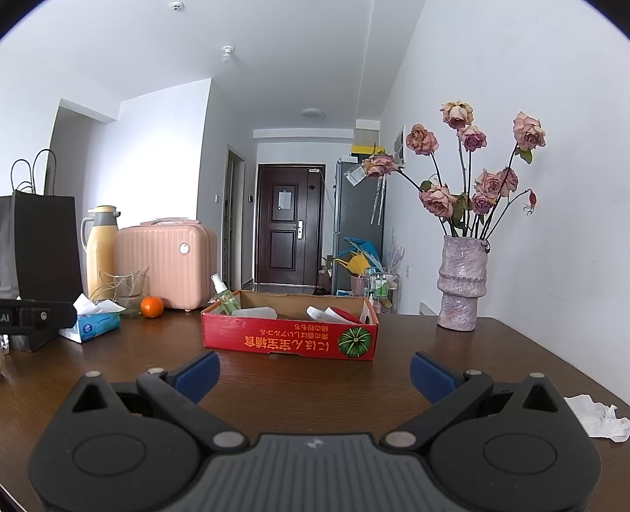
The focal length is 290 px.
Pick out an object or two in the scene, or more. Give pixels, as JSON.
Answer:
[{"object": "crumpled tissue", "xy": [597, 418]}]

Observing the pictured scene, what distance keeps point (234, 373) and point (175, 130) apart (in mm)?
3220

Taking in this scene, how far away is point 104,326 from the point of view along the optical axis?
524 mm

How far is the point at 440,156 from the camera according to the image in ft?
4.504

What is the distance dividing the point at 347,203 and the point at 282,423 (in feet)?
10.138

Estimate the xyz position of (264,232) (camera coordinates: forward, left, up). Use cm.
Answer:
(501.7, 89.9, 89.4)

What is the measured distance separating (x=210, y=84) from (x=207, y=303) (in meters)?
2.993

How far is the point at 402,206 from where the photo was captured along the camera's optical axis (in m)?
2.329

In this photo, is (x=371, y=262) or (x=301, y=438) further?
(x=371, y=262)

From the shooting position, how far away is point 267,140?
4575 millimetres

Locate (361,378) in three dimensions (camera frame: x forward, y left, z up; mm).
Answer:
(452, -73, -151)

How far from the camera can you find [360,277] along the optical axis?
9.073 ft

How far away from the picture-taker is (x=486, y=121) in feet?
2.690

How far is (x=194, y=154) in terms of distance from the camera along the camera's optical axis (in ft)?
8.852

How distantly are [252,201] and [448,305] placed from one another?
4.556 m

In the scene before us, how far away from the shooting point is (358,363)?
0.506 meters

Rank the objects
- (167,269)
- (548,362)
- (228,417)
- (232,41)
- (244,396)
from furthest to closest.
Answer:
(232,41)
(167,269)
(548,362)
(244,396)
(228,417)

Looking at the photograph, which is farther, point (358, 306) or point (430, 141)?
point (358, 306)
